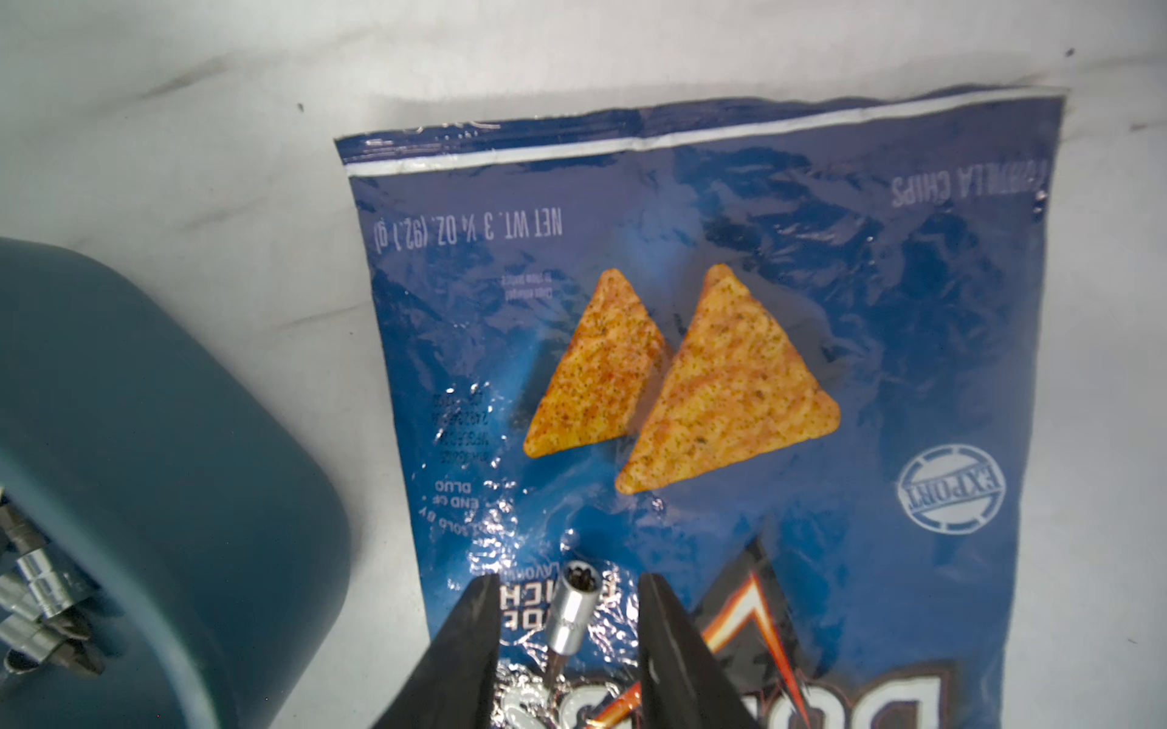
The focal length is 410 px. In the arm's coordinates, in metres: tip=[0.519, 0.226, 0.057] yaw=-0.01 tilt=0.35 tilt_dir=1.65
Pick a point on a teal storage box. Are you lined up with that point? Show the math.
Teal storage box: pixel (152, 466)
Going straight down, the gripper lands at: (574, 555)
Offset right in the image ~ -0.088 m
Offset up in the image ~ 0.030 m
Image right, in the arm's axes = (cos(yaw), sin(yaw)) = (cos(-0.01), sin(-0.01)) = (1.000, -0.010)
Image up, in the arm's axes = (-sin(yaw), cos(yaw)) = (0.010, 1.000)
Move = offset right * image right + offset up * image up = -0.088 * (1.000, -0.010) + 0.030 * (0.010, 1.000) = (-0.088, 0.031) m
Target = tip + move = (0.519, 0.226) + (-0.088, 0.031) = (0.431, 0.257) m
Length of the move = sqrt((-0.088)**2 + 0.031**2) = 0.093 m
Lined up (within 0.02 m)? 0.093 >= 0.02, so no
